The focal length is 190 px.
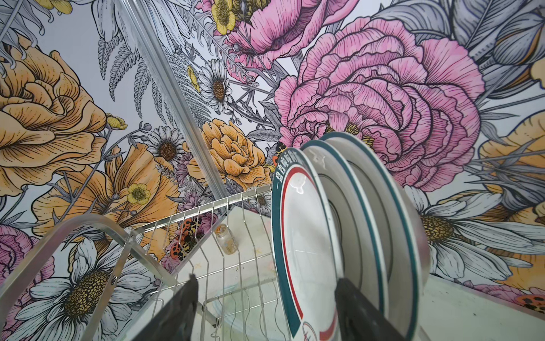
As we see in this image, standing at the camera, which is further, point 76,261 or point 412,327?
point 76,261

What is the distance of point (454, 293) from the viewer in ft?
1.369

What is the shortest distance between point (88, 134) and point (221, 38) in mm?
348

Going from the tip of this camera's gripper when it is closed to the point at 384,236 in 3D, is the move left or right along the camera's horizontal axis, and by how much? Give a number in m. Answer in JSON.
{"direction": "right", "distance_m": 0.069}

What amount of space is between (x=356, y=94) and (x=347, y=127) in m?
0.057

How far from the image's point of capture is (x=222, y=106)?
0.503 meters

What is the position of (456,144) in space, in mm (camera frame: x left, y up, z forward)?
(-285, 48, 287)

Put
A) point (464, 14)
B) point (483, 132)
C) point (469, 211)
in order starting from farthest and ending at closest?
point (469, 211) → point (483, 132) → point (464, 14)

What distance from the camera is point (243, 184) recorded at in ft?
2.189

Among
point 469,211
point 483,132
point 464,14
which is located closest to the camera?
point 464,14

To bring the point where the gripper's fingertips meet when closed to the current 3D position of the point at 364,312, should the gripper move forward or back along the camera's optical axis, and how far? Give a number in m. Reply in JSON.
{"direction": "back", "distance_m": 0.025}

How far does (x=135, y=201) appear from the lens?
51.7 centimetres

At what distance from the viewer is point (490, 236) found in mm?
335

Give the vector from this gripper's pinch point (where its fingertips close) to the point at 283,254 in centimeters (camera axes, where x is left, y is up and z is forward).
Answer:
(-1.8, -3.5, 13.4)

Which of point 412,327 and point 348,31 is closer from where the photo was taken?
point 412,327

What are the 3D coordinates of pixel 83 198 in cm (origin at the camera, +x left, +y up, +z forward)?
(41.3, -4.2, 42.8)

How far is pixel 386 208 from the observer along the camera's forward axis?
0.115 meters

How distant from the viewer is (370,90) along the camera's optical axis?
0.308 metres

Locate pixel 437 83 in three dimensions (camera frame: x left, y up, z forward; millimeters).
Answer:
(-233, 121, 261)

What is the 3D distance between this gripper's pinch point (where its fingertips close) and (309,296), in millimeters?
107

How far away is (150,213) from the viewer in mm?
553

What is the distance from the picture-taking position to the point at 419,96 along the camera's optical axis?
0.916ft

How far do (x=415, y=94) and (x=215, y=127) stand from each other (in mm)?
471

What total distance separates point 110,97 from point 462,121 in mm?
669

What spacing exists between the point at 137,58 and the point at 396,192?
0.608 m

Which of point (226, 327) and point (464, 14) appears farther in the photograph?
point (226, 327)

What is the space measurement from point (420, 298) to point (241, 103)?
0.453m
